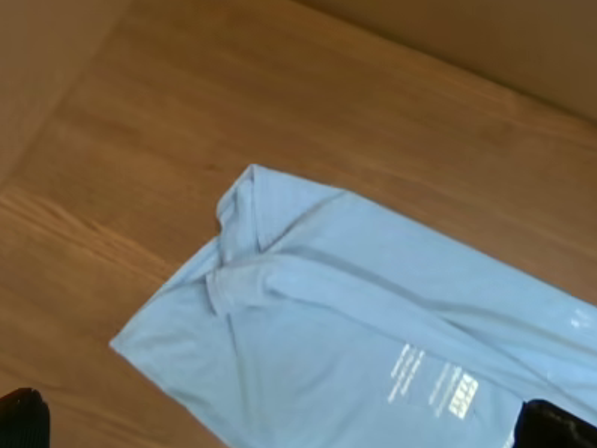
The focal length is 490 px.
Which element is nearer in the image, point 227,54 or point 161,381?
point 161,381

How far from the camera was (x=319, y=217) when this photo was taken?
1.810 feet

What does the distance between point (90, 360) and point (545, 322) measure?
483 mm

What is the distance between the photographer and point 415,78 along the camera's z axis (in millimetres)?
619

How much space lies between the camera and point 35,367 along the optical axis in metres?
0.49

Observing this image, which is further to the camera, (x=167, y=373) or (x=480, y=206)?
(x=480, y=206)

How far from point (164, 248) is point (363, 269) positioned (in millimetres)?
220

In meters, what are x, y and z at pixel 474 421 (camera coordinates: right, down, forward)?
(0.178, 0.201, 0.491)

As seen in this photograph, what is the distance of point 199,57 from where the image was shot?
61.9 cm

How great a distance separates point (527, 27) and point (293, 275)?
358 millimetres

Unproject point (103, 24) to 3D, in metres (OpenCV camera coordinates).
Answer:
(-0.244, -0.248, 0.609)

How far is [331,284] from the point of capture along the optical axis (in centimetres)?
52.0

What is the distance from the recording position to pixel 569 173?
1.919 feet

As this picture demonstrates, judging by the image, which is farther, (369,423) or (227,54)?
(227,54)

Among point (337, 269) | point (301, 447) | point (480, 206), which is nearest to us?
point (301, 447)

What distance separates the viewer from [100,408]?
0.48 metres

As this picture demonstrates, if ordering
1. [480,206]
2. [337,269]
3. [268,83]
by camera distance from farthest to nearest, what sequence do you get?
[268,83] → [480,206] → [337,269]

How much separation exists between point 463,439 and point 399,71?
0.43m

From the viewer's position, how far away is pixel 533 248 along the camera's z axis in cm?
55.3

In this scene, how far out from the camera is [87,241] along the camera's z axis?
0.54m

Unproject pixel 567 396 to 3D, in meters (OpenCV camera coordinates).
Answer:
(0.277, 0.178, 0.501)

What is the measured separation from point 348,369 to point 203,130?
0.32 metres

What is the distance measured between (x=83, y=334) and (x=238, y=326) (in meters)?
0.16
